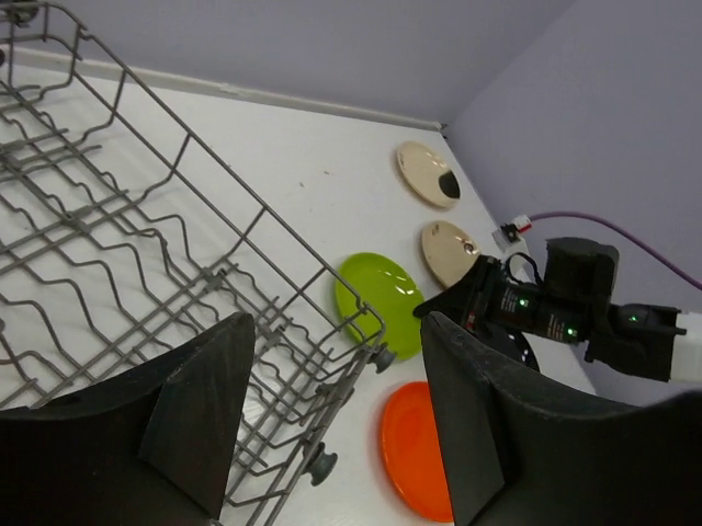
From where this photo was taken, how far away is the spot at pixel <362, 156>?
72.2 cm
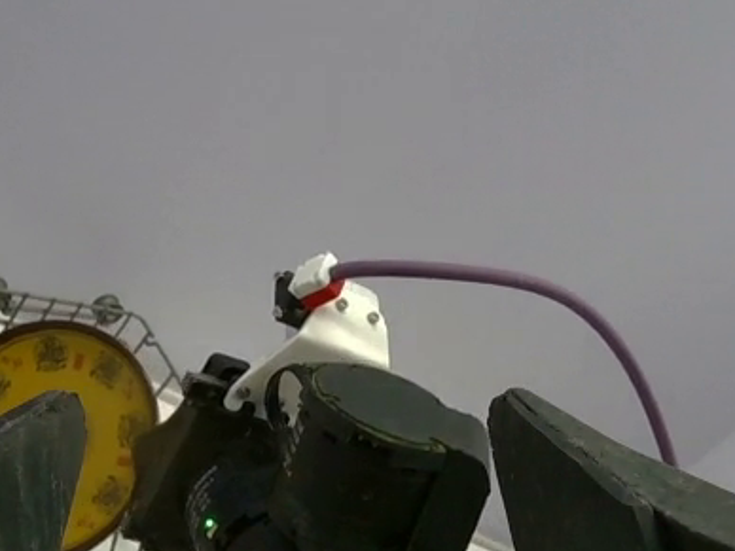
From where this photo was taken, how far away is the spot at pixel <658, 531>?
8.0 cm
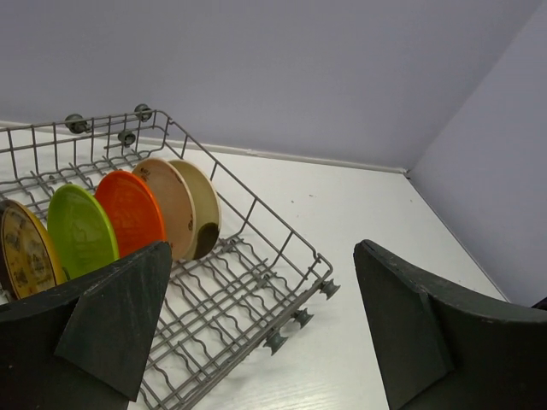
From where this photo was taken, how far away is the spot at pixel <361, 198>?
83.2 cm
